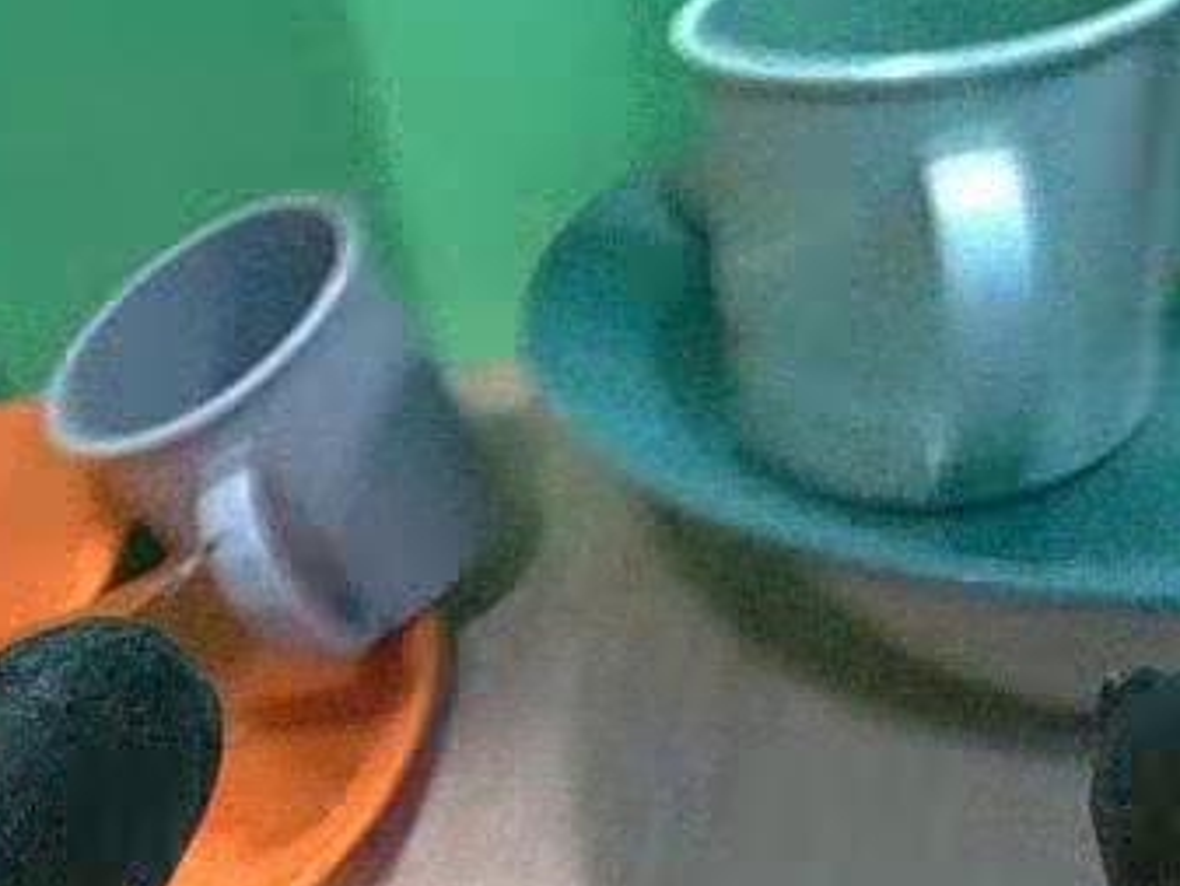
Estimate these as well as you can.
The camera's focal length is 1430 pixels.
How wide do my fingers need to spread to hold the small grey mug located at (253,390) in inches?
2.7 inches.
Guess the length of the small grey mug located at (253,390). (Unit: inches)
4.0 inches.
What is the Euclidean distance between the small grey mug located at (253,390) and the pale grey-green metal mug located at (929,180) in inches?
5.2 inches.
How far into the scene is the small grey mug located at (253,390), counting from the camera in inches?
10.6 inches.
